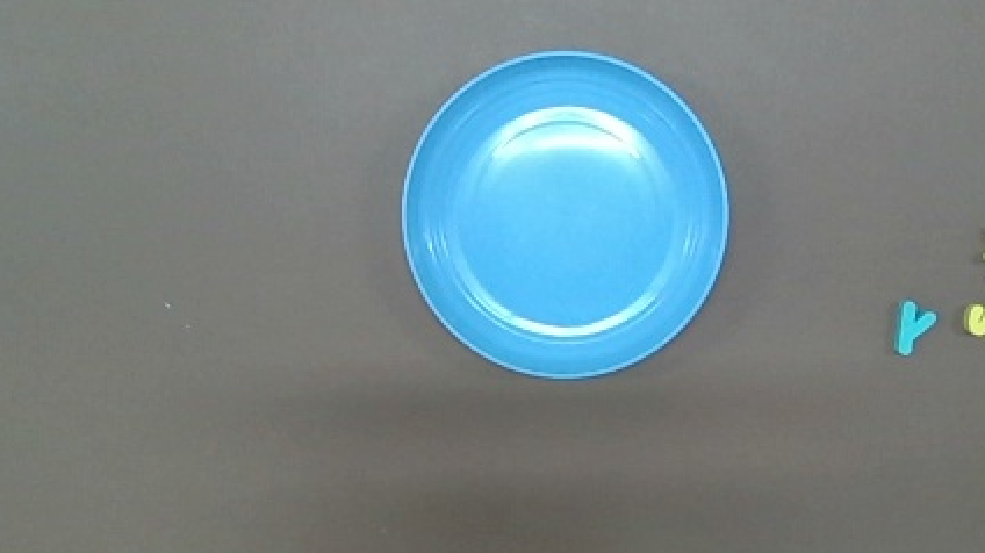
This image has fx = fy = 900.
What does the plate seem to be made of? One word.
Plastic
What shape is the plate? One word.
Round
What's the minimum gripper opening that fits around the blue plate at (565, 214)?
about 0.200 meters
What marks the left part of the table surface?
A few tiny white specks
